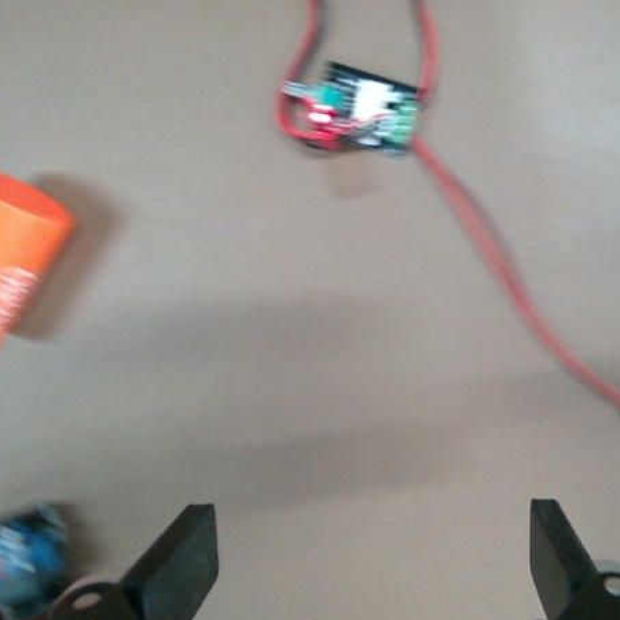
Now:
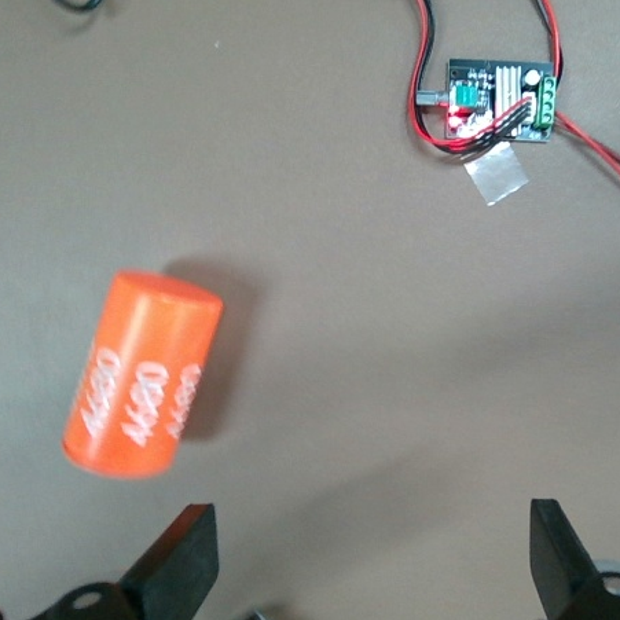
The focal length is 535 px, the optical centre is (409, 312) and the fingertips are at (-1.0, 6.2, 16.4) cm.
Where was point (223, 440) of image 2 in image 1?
[51, 344]
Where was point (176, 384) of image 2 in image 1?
out of view
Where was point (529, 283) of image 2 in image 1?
[357, 279]
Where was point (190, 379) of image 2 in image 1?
[18, 280]
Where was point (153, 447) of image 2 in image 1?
out of view
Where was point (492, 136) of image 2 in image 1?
[348, 140]
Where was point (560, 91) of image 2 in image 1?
[424, 117]
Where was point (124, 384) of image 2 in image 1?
out of view
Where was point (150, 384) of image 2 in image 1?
out of view
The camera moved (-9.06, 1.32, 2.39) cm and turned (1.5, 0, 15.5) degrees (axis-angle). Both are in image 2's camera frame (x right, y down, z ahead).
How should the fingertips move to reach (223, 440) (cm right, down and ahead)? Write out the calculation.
Same point in image 1: (51, 344)
Lens distortion: small
Corrected for the turn = (51, 344) rotated by (-1.5, 0, -15.5) degrees = (73, 453)
Shift in x = 73 - 223 = -150 px
Pixels from centre = 73 - 409 = -336 px
Depth = (focal length * move right - pixels from centre * move ahead) / shift = (535 * (-9.06) - (-336) * 2.39) / (-150) = (-4847.1 - (-803.04)) / (-150) = -4044.06 / (-150) = 27.0 cm
Right of the camera = (x - centre x) * depth / focal length = (223 - 409) * 27.0 / 535 = -9.4 cm
Down from the camera = (y - centre y) * depth / focal length = (440 - 312) * 27.0 / 535 = 6.5 cm
From the fingertips = (right, down, depth) - fingertips = (-9.4, 6.5, 27.0) - (-1.0, 6.2, 16.4) = (-8.4, 0.3, 10.6) cm
Between the fingers? no
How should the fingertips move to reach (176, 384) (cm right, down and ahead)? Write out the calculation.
Same point in image 1: out of view, so can't triangulate
Depth ≈ 22.8 cm
Right of the camera = (x - centre x) * depth / focal length = (176 - 409) * 22.8 / 535 = -9.9 cm
Down from the camera = (y - centre y) * depth / focal length = (384 - 312) * 22.8 / 535 = 3.1 cm
From the fingertips = (right, down, depth) - fingertips = (-9.9, 3.1, 22.8) - (-1.0, 6.2, 16.4) = (-8.9, -3.1, 6.4) cm
Between the fingers? no
